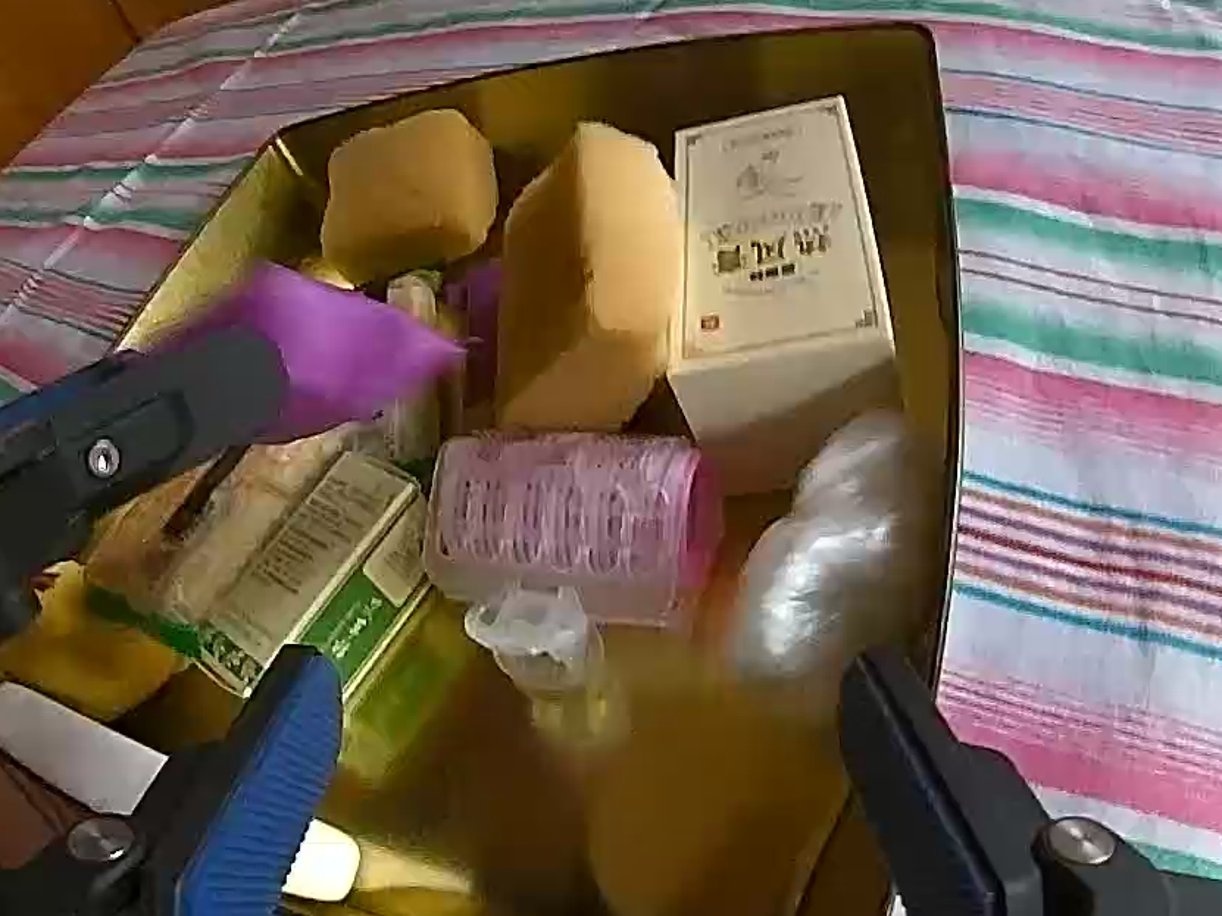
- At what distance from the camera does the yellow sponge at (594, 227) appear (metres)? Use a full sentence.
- In camera coordinates, the yellow sponge at (594, 227) has a depth of 0.195 m.
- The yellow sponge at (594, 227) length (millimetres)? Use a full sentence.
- Along its longest axis, the yellow sponge at (594, 227) measures 72 mm.
